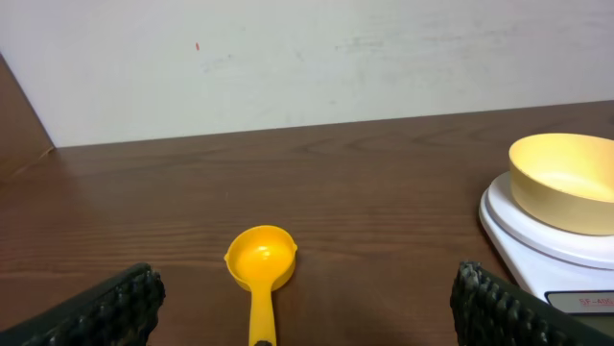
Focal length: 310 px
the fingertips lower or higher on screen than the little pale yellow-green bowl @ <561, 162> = lower
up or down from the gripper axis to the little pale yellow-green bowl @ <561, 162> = down
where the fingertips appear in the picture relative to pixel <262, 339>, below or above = above
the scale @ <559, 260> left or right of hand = right
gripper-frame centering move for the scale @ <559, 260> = right 20.9cm, down 10.6cm
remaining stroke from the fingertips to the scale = 12.9cm
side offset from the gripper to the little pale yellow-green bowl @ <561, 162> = right 26.0cm
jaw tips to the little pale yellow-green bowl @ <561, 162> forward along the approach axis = 22.0cm
